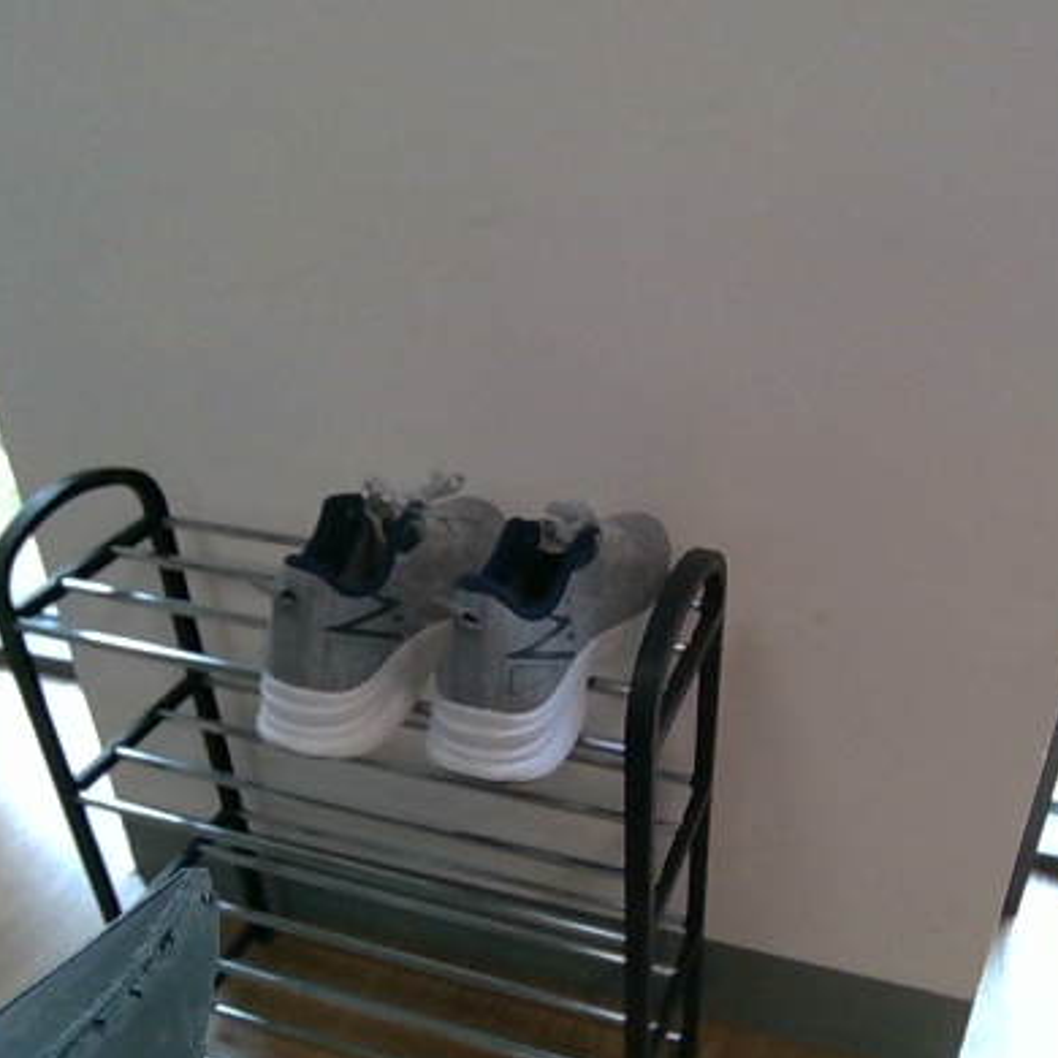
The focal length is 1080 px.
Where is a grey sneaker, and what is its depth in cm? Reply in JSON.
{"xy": [568, 581], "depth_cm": 56.5}
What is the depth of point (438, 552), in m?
0.609
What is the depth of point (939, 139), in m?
0.536
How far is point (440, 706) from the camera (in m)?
0.590
